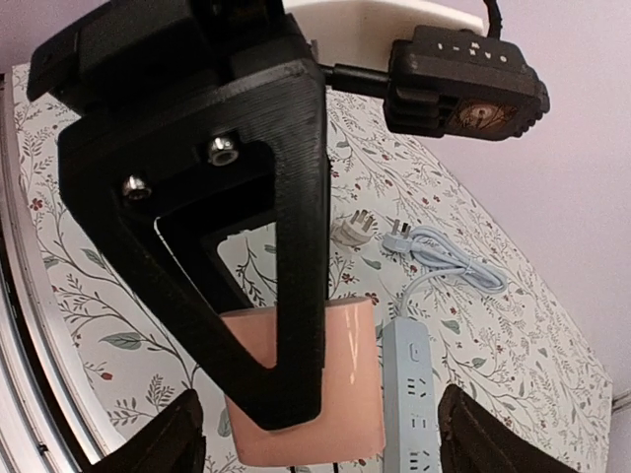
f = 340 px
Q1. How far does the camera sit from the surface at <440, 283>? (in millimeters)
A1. 431 mm

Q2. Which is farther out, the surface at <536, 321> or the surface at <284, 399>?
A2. the surface at <536, 321>

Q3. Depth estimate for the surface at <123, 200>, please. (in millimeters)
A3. 65 mm

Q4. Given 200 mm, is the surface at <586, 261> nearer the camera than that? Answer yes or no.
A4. no

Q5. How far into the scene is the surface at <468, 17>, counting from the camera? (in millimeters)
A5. 83 mm

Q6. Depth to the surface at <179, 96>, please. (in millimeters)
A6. 60 mm

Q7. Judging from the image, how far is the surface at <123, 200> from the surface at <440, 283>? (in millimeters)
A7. 427 mm

